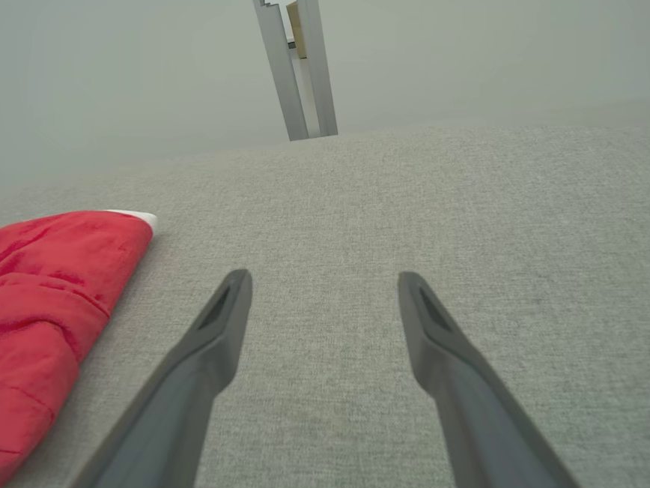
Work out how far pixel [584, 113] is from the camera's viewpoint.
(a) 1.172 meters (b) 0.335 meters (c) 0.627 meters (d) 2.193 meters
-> (b) 0.335 meters
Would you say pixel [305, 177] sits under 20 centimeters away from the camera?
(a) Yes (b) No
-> (b) No
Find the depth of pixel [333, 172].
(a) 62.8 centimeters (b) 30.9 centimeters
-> (b) 30.9 centimeters
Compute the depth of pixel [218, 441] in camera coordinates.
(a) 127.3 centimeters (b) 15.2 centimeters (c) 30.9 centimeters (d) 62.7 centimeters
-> (b) 15.2 centimeters
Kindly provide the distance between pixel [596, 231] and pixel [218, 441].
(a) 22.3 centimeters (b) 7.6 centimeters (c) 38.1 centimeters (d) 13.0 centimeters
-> (a) 22.3 centimeters
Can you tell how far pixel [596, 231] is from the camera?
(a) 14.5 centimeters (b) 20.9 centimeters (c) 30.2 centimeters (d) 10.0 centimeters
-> (b) 20.9 centimeters
